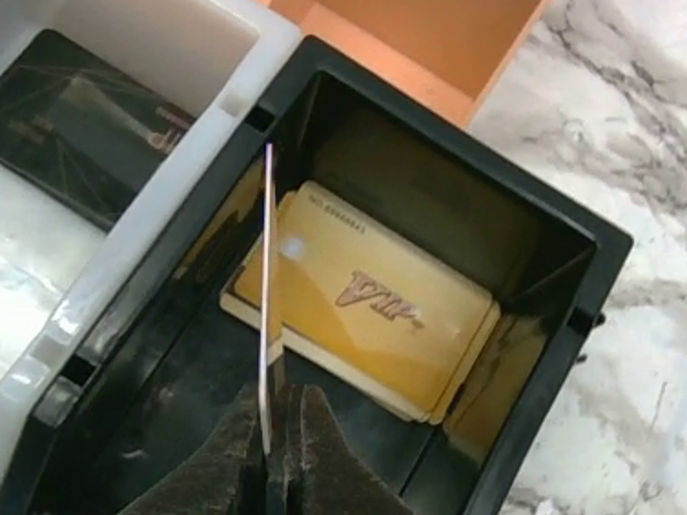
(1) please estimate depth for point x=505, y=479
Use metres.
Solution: 0.213 m from the camera.
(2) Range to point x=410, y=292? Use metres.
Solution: Approximately 0.296 m.
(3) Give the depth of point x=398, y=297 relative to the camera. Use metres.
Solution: That's 0.295 m.
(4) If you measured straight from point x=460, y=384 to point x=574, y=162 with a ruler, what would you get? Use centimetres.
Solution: Best guess: 11.6 cm.
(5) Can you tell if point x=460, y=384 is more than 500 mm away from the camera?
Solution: nope
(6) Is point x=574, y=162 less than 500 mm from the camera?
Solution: yep
